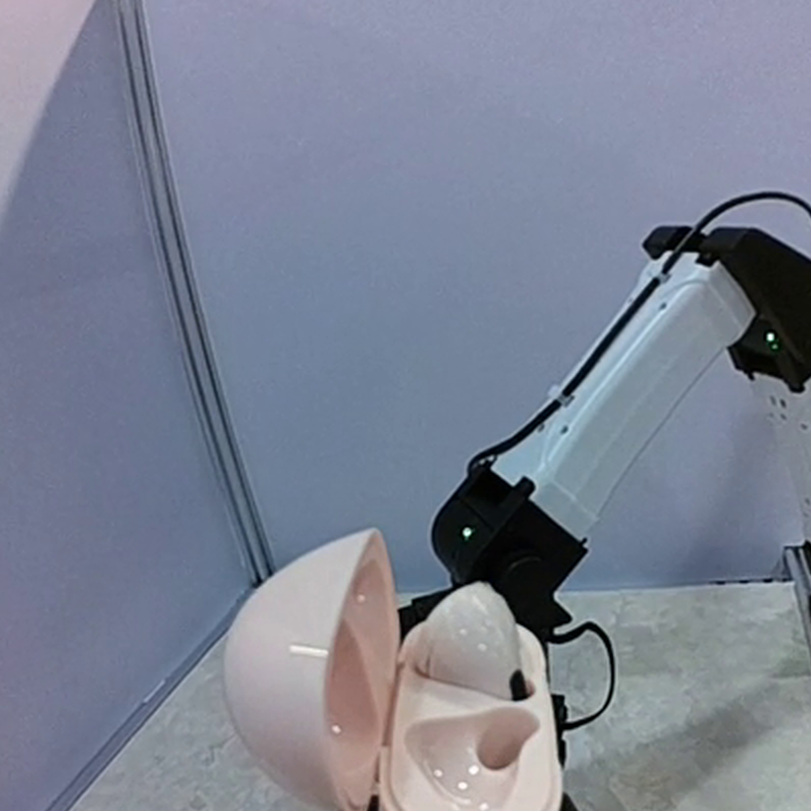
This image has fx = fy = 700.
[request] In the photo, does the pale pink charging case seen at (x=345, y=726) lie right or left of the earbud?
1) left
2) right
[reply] 1
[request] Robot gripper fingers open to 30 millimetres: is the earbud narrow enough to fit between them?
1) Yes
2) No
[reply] 1
